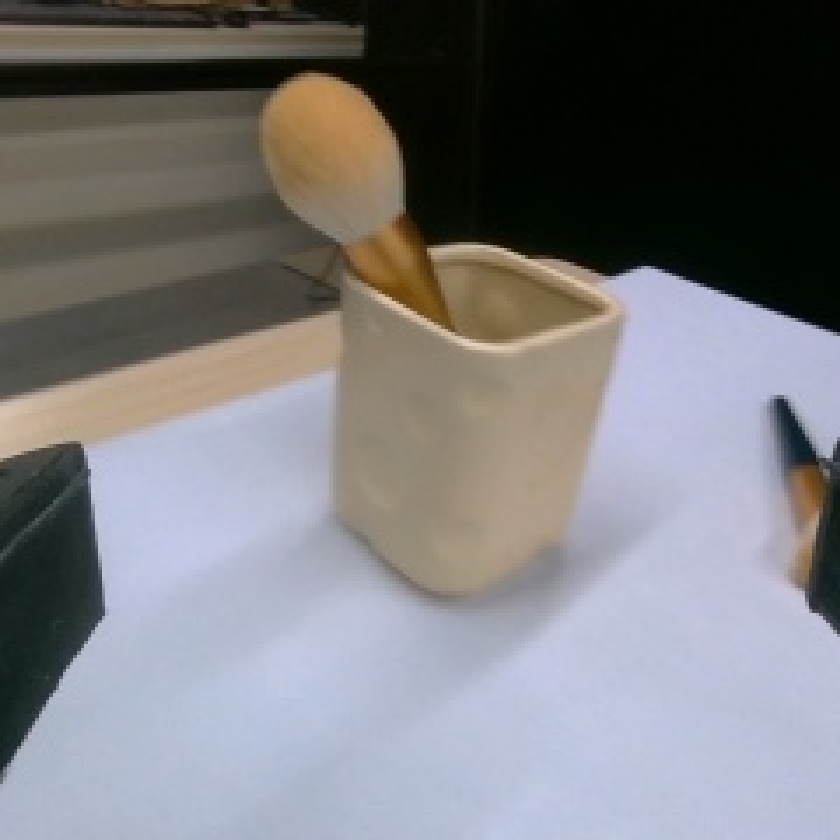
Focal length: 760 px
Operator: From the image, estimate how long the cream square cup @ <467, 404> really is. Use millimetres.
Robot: 135 mm
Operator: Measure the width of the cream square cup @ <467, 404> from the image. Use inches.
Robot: 3.8 in
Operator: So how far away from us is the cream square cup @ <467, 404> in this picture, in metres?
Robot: 0.239 m
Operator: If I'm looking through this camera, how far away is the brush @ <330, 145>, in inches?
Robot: 9.2 in
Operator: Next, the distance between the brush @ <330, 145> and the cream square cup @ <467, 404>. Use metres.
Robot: 0.090 m
